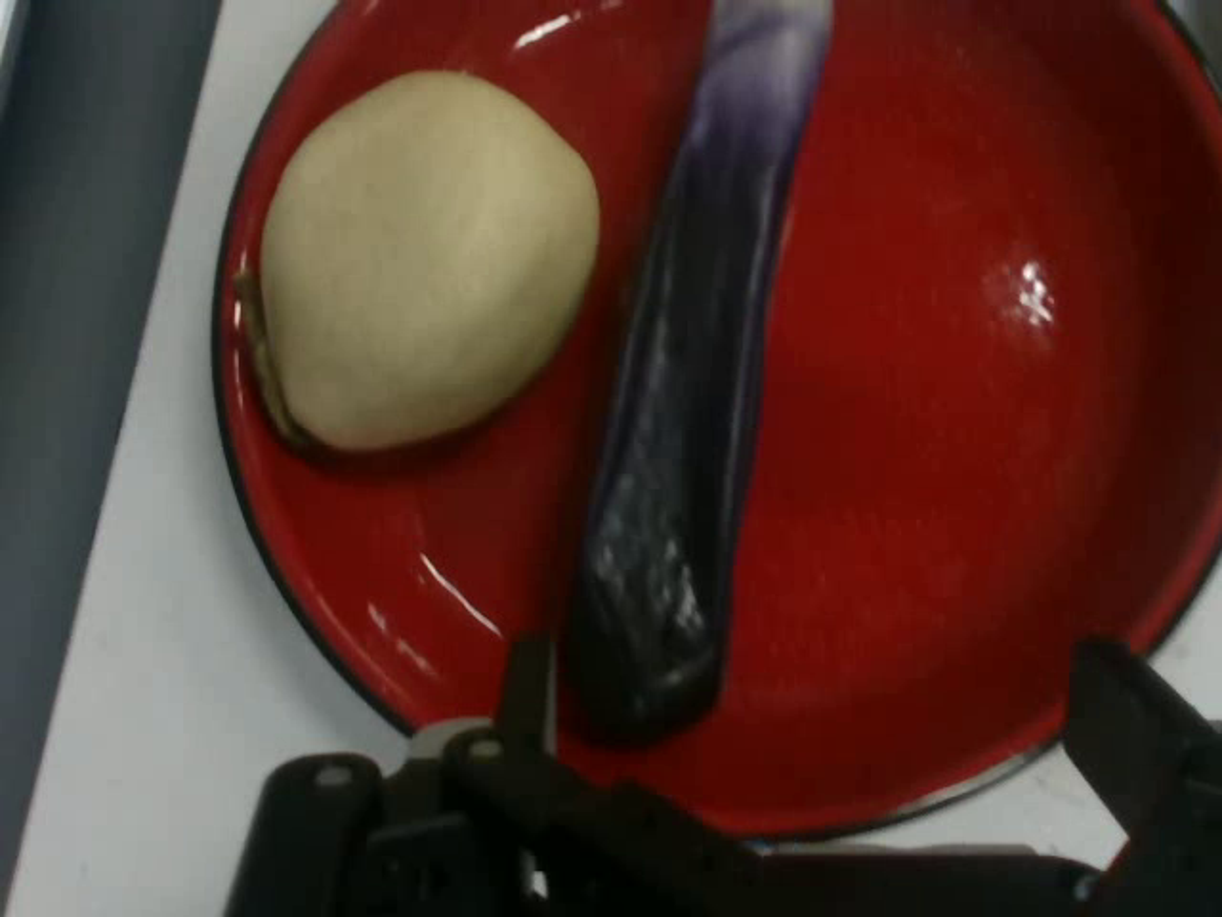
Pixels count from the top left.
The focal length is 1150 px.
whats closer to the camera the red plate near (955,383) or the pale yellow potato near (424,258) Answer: pale yellow potato
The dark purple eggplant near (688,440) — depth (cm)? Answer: 25.8
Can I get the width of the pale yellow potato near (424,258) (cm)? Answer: 7.2
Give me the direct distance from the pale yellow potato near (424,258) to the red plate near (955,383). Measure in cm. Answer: 13.4
